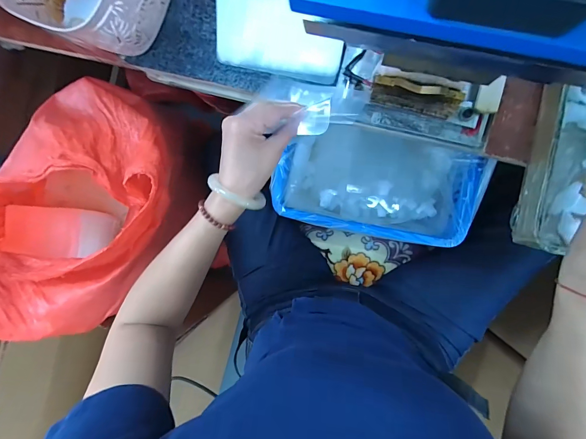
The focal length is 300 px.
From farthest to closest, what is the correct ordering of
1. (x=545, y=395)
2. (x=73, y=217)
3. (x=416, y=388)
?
(x=73, y=217)
(x=545, y=395)
(x=416, y=388)

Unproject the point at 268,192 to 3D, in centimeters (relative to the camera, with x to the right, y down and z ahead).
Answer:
(-4.6, -5.1, 56.1)

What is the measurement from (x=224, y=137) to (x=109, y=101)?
29.2 centimetres

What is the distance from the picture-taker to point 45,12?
1.303ft

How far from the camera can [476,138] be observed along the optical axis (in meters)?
0.380

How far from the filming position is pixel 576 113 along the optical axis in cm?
33.8

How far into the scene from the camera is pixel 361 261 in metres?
0.617

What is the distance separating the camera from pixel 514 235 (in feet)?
1.216

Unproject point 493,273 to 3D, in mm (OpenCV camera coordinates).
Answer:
(354, 95, 523)

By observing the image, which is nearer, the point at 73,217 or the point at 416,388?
the point at 416,388

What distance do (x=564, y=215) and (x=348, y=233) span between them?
35.2cm

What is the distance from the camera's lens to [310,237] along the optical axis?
65.5 centimetres

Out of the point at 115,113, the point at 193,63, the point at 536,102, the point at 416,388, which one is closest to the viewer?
the point at 416,388

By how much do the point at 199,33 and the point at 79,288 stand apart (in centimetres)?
42.2

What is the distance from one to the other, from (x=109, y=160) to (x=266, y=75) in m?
0.266

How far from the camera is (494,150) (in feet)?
1.258

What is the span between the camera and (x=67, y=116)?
0.499 meters

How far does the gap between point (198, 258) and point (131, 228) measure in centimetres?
14.2

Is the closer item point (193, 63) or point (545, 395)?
point (545, 395)

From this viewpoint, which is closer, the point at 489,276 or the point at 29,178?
the point at 29,178

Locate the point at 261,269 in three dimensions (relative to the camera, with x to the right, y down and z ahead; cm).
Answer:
(-6.0, 9.6, 57.0)

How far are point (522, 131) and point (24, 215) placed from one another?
833 mm

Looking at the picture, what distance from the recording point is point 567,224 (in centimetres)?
34.6
